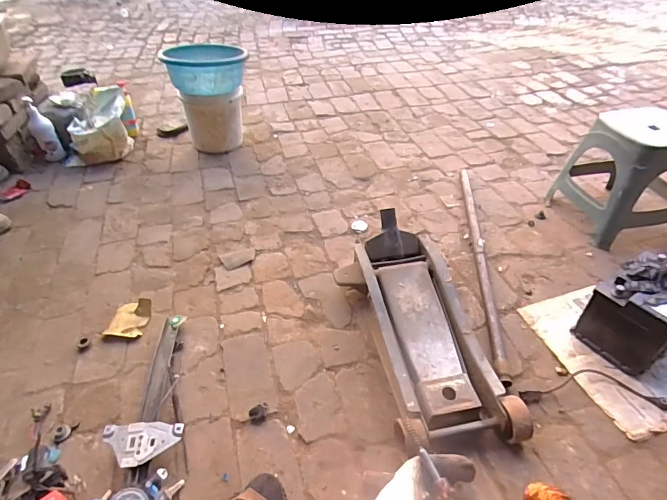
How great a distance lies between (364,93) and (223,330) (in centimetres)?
154.8

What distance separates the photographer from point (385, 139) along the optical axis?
180.1 cm

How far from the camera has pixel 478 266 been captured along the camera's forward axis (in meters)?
1.210

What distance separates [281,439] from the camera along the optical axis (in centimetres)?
87.4

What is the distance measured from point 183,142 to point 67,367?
1129 millimetres

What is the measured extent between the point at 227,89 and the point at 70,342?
3.444 feet

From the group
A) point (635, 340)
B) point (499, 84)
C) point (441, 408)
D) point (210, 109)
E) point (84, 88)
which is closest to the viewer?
point (441, 408)

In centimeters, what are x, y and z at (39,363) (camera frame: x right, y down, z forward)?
(-71.6, 27.7, 98.7)

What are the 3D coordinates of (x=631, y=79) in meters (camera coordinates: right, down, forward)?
(1.484, -0.851, 2.135)

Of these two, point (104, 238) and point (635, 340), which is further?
point (104, 238)

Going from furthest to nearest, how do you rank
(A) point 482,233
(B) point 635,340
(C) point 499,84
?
(C) point 499,84
(A) point 482,233
(B) point 635,340

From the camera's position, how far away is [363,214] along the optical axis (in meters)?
1.443

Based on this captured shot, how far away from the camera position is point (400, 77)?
225.6 cm

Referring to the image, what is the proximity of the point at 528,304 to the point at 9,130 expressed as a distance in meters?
2.005

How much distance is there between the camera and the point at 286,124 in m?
1.945

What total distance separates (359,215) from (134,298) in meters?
0.752

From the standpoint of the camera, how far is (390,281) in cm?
103.7

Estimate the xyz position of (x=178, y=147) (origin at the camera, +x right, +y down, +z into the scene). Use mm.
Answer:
(-679, -446, 1793)

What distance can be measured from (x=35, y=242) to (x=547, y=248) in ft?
5.346

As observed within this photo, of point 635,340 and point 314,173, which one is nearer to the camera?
point 635,340

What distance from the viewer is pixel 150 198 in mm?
1535

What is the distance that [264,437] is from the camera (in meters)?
0.878

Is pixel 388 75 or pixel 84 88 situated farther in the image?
pixel 388 75
